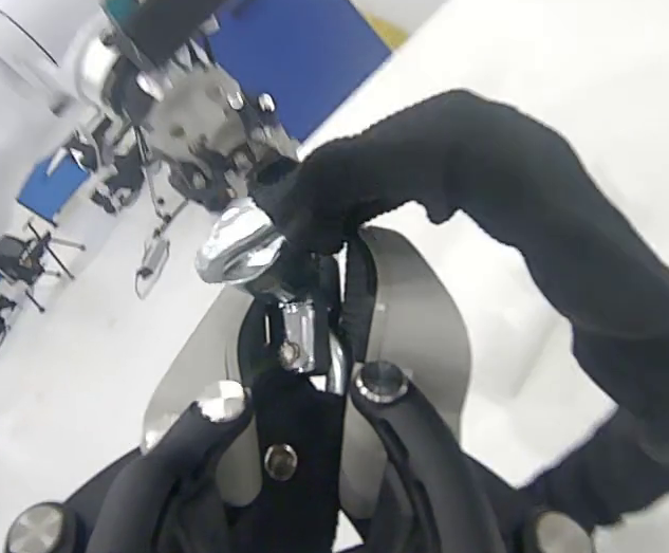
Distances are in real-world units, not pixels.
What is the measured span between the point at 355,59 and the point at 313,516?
1488mm

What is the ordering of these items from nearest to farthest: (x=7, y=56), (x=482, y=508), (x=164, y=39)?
(x=482, y=508) → (x=164, y=39) → (x=7, y=56)

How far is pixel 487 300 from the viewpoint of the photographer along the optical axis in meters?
0.382

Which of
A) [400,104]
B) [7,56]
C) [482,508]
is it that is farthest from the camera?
[400,104]

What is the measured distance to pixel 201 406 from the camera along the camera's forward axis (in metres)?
0.085

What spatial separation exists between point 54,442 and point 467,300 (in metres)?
2.810

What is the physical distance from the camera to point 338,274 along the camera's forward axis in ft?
0.372

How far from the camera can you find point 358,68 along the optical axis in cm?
144.8

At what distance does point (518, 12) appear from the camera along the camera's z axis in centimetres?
58.9

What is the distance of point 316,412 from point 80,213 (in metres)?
5.168

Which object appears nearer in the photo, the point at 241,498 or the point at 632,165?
the point at 241,498

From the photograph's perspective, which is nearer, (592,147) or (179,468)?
(179,468)

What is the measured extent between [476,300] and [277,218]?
31.7 centimetres

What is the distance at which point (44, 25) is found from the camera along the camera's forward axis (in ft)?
1.101

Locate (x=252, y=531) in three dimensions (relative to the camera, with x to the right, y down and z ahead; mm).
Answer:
(-15, 51, 99)

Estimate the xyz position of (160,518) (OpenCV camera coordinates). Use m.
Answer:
(-0.024, 0.034, 0.068)

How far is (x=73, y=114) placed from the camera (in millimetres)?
416

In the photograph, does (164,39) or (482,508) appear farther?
(164,39)

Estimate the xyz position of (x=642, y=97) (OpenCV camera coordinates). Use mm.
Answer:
(235, -135, 400)

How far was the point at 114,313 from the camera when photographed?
10.149 ft

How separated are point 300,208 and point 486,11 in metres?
0.666

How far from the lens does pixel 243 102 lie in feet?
1.140

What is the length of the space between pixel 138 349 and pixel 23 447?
3.449ft
